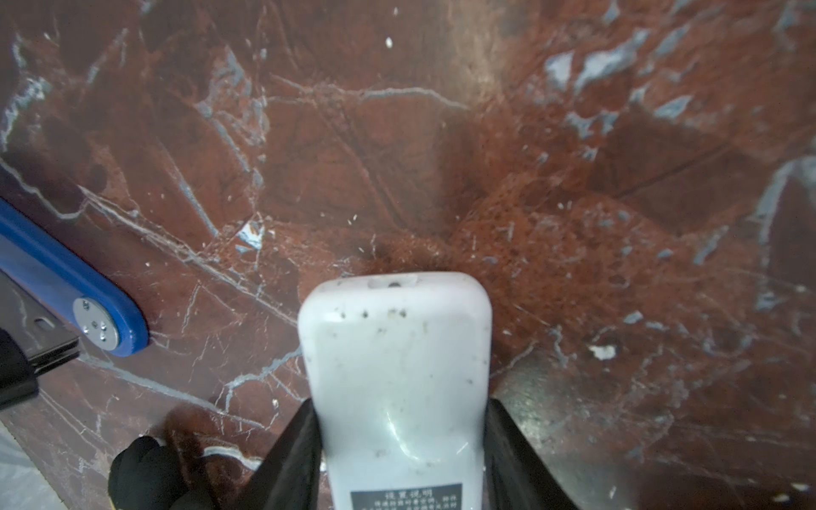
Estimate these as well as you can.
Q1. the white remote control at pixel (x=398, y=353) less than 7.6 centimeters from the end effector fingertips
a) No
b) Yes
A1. b

